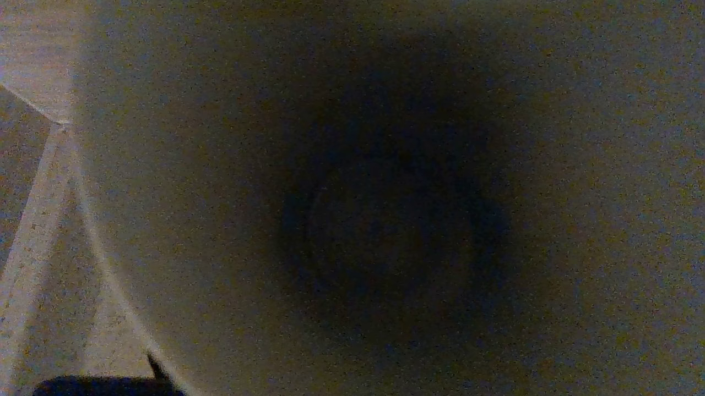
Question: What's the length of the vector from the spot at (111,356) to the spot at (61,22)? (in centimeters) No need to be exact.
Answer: 17

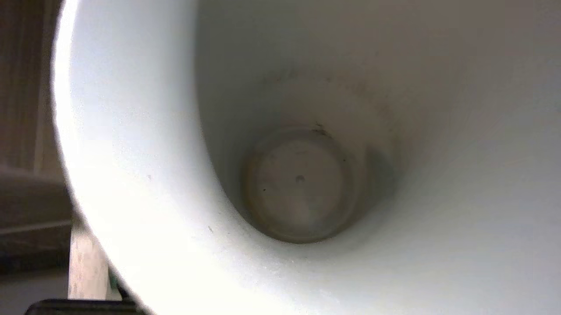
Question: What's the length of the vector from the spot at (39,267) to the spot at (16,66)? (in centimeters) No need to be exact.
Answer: 41

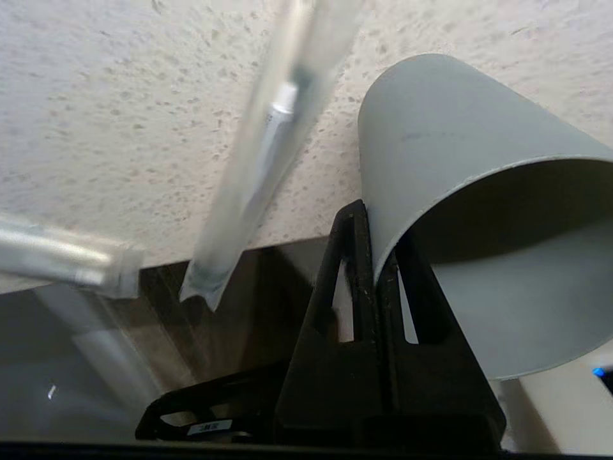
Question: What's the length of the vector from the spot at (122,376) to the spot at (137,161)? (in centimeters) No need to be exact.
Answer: 59

